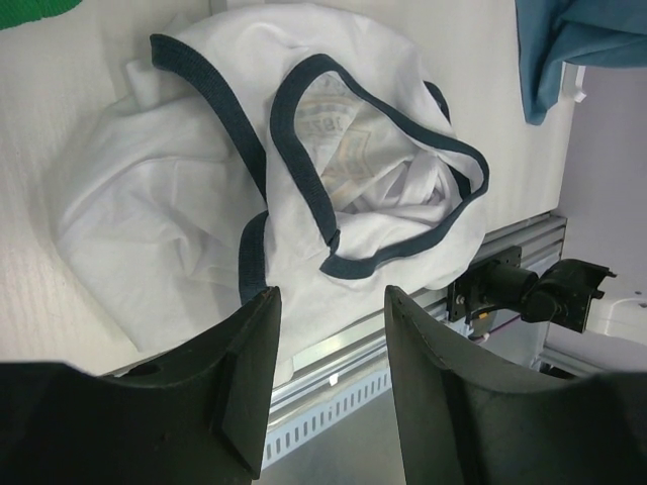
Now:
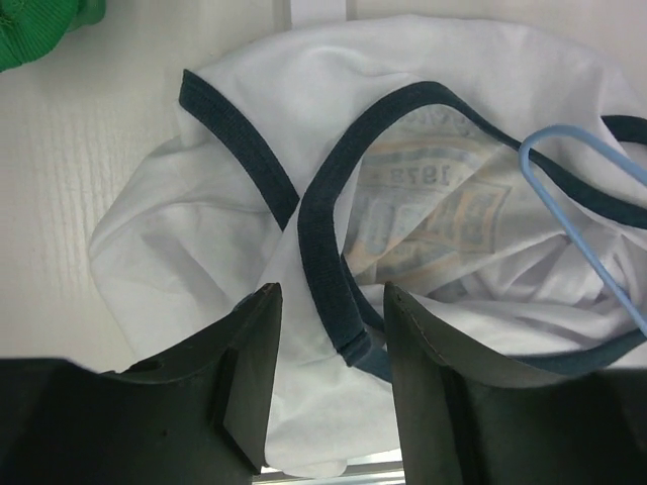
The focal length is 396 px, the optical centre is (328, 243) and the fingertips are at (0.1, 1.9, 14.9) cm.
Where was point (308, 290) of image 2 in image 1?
[305, 203]
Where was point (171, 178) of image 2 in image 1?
[144, 135]
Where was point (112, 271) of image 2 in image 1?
[97, 231]
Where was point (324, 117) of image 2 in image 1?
[265, 79]
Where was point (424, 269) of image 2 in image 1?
[335, 194]
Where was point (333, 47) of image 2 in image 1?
[266, 24]
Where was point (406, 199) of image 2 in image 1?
[321, 142]
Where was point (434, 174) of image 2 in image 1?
[331, 123]
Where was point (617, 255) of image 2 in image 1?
[436, 168]
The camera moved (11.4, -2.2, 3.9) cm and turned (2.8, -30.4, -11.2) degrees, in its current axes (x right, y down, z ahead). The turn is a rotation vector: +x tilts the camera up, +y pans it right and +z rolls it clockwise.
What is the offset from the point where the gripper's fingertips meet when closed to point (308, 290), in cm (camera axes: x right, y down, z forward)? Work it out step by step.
In image 1: (305, 203)
Lens distortion: small
With the camera's turn undone = (305, 203) rotated by (-2.8, 30.4, 11.2) degrees = (536, 238)
Shift in x = 536 - 308 = 228 px
Pixels from centre = 536 - 328 = 208 px
Depth = (focal length · move right - pixels from centre · move ahead) / shift = (396 · 11.4 - 208 · 3.9) / 228 = (4514.4 - 811.2) / 228 = 3703.2 / 228 = 16.2 cm
Right of the camera = (x - centre x) · depth / focal length = (308 - 328) · 16.2 / 396 = -0.8 cm
Down from the camera = (y - centre y) · depth / focal length = (290 - 243) · 16.2 / 396 = 1.9 cm
From the fingertips = (right, down, depth) - fingertips = (-0.8, 1.9, 16.2) - (0.1, 1.9, 14.9) = (-0.9, 0.0, 1.3) cm
Would the fingertips close on that exact spot? maybe
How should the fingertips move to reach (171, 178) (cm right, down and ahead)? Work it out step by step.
In image 1: (144, 135)
Lens distortion: small
With the camera's turn undone = (144, 135) rotated by (-2.8, 30.4, 11.2) degrees = (386, 152)
Shift in x = 386 - 171 = 215 px
Pixels from centre = 386 - 328 = 58 px
Depth = (focal length · move right - pixels from centre · move ahead) / shift = (396 · 11.4 - 58 · 3.9) / 215 = (4514.4 - 226.2) / 215 = 4288.2 / 215 = 19.9 cm
Right of the camera = (x - centre x) · depth / focal length = (171 - 328) · 19.9 / 396 = -7.9 cm
Down from the camera = (y - centre y) · depth / focal length = (178 - 243) · 19.9 / 396 = -3.3 cm
From the fingertips = (right, down, depth) - fingertips = (-7.9, -3.3, 19.9) - (0.1, 1.9, 14.9) = (-8.0, -5.2, 5.0) cm
Would the fingertips close on that exact spot? no
